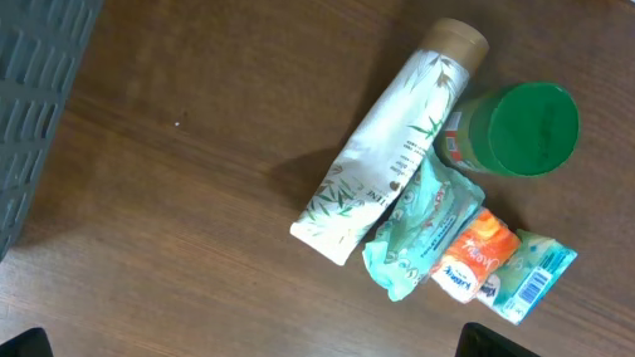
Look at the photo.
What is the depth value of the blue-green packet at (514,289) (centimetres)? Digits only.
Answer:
33.4
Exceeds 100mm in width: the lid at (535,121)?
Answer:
no
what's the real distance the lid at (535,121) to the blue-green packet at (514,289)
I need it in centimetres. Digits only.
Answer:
14.0
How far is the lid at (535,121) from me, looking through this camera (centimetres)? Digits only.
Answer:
27.9
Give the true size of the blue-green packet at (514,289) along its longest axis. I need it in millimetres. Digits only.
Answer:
74
